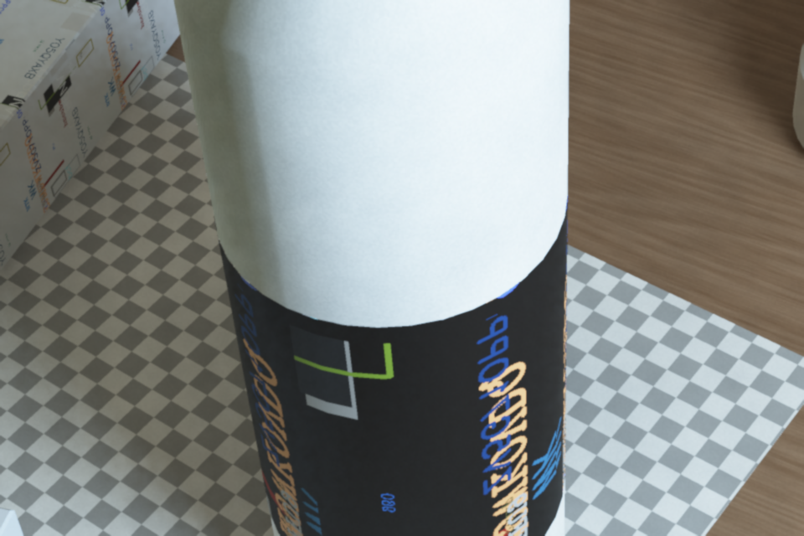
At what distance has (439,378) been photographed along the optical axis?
17.64 inches

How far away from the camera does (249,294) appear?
44.9 cm

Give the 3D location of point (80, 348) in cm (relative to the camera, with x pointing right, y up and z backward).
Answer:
(-11.1, -2.8, -64.1)

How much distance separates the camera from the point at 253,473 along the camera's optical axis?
1.968 ft

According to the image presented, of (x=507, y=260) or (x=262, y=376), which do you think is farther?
(x=262, y=376)

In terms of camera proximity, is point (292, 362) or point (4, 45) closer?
point (292, 362)

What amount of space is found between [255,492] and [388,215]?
8.30 inches

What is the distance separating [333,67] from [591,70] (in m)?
0.36

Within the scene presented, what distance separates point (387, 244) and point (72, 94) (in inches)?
11.89

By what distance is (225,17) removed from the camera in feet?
1.26

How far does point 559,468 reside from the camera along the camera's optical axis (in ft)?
1.71

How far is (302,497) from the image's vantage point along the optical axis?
1.636 ft

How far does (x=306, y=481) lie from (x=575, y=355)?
0.16m

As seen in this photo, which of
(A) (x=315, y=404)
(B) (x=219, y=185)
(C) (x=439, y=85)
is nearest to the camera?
(C) (x=439, y=85)

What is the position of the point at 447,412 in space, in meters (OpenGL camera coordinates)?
(0.011, -0.036, -0.458)

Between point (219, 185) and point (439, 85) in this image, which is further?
point (219, 185)

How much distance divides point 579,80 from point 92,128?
188mm

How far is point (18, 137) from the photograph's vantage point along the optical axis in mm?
656

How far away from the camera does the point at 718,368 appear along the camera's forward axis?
618 mm

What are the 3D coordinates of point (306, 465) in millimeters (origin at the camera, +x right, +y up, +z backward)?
(-25, -52, -485)

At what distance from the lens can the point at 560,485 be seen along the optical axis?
0.53 meters

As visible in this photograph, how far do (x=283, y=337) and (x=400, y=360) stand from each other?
0.097 ft

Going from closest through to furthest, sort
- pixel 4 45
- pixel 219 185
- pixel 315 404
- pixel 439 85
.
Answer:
pixel 439 85
pixel 219 185
pixel 315 404
pixel 4 45
